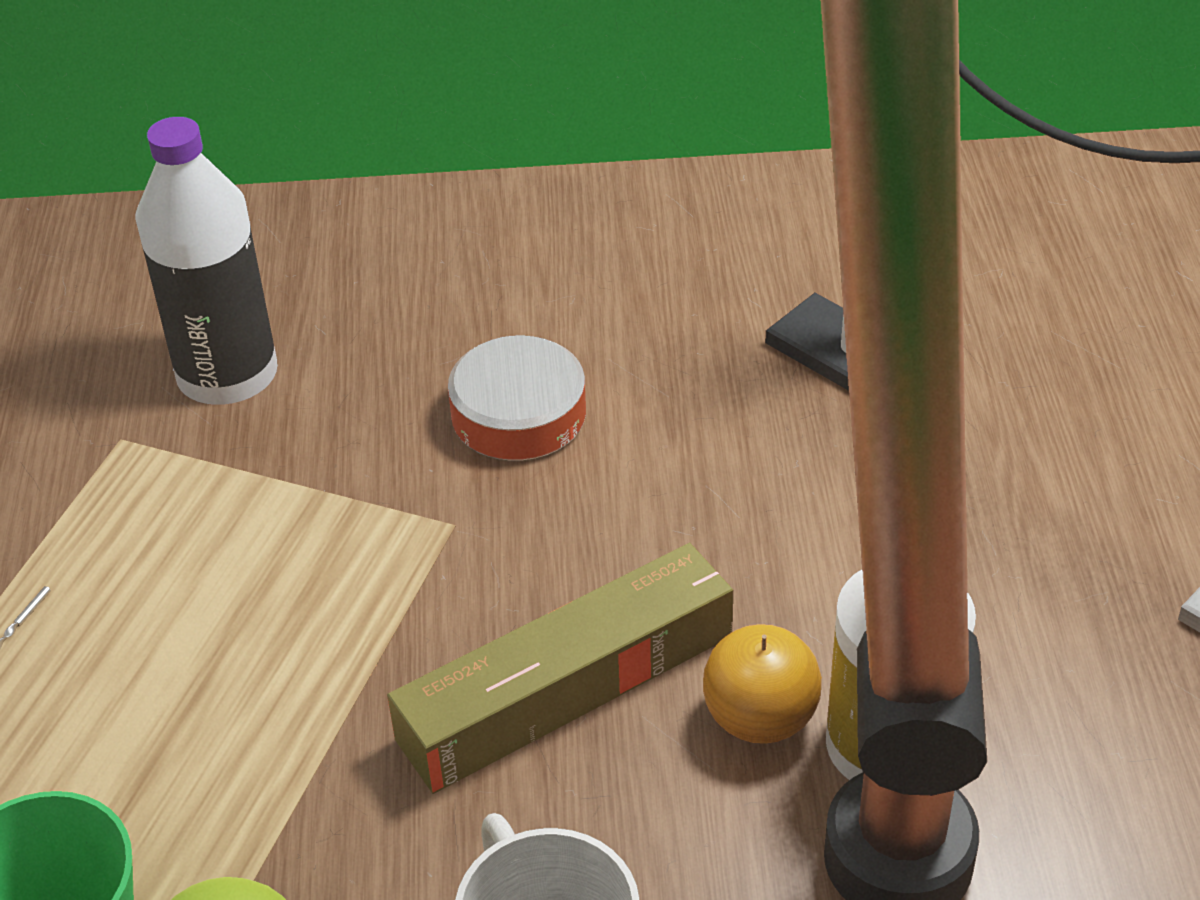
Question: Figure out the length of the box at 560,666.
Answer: Roughly 198 millimetres

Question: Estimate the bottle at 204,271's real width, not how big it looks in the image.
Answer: Roughly 66 millimetres

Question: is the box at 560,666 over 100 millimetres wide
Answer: Nope

